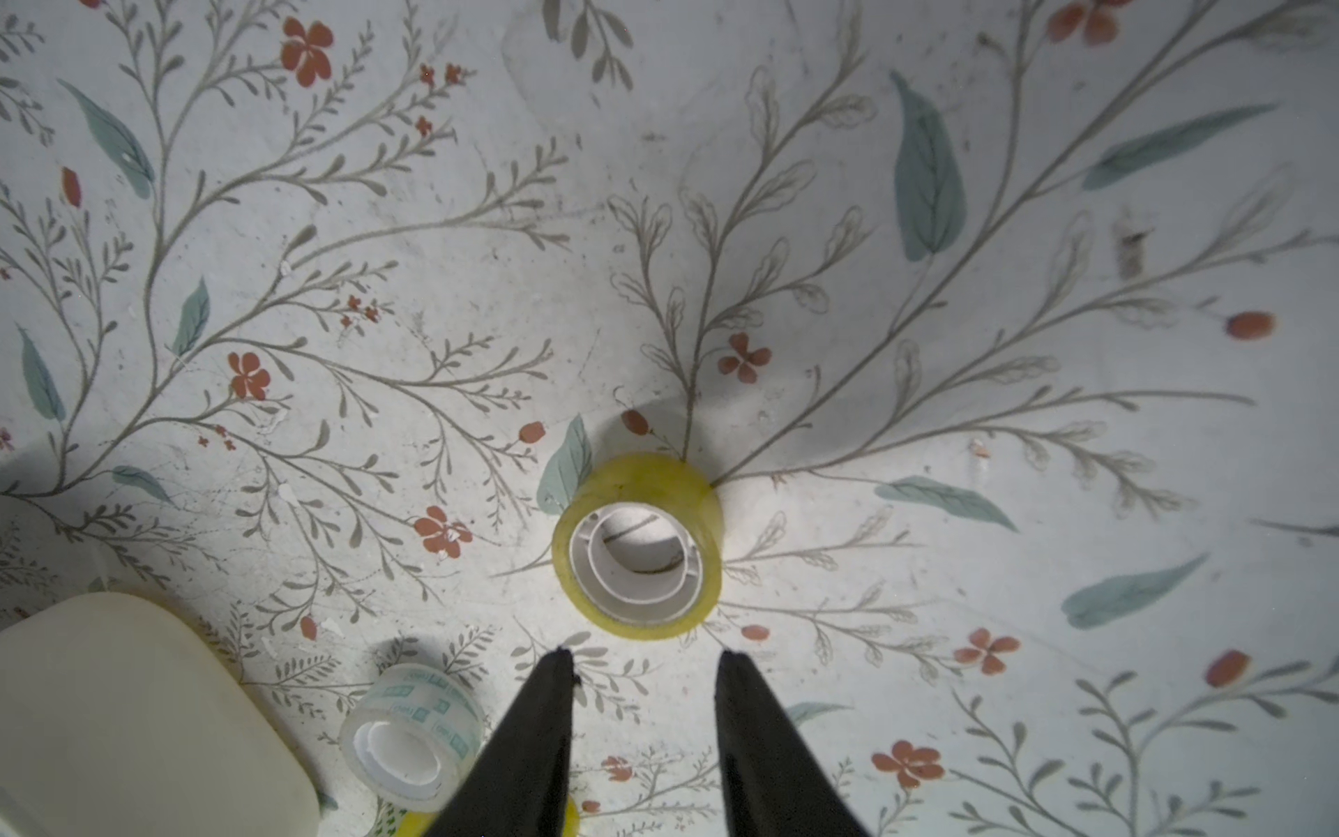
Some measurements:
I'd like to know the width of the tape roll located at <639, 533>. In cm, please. 4.3 cm
